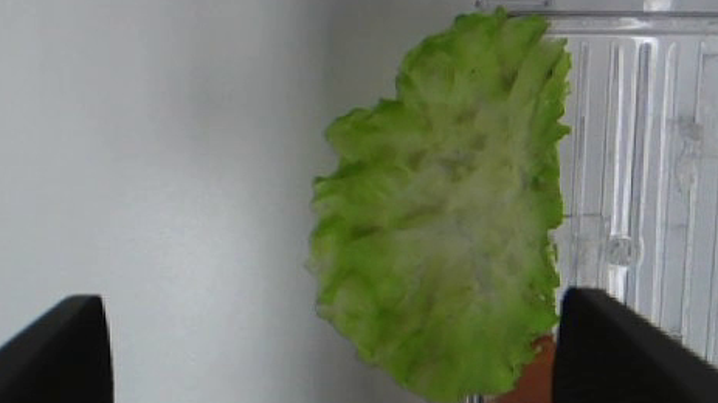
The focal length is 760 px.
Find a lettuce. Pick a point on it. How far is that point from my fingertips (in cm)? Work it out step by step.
Where the fingertips would meet: pixel (330, 345), depth ≈ 12.1 cm
Lettuce: pixel (438, 210), depth ≈ 21.2 cm
Ahead = object depth - fingertip depth = 21.2 - 12.1 = 9.1 cm
Right of the fingertips ≈ 3.0 cm
Down from the fingertips ≈ -1.3 cm
Total distance = √(ahead² + right² + down²) = √(9.1² + 3.0² + (-1.3)²) = 9.7 cm
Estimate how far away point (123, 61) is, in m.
0.258
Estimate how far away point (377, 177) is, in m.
0.203
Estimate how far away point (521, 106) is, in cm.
22.5
